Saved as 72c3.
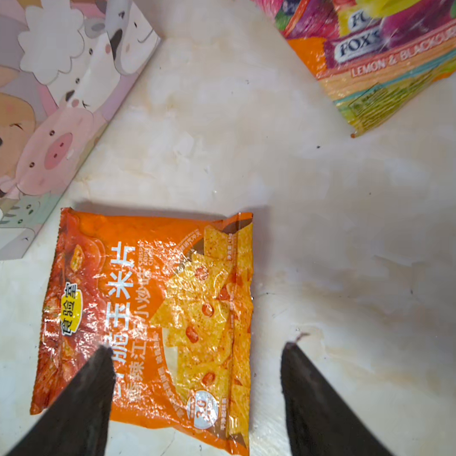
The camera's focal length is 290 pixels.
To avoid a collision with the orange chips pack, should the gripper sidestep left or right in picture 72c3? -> right
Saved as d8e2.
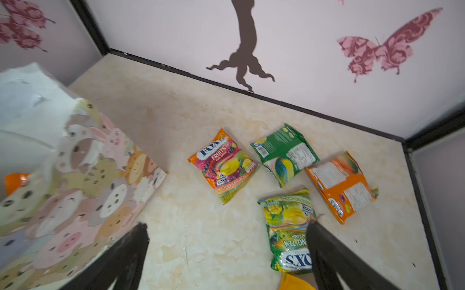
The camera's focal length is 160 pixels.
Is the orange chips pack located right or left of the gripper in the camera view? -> right
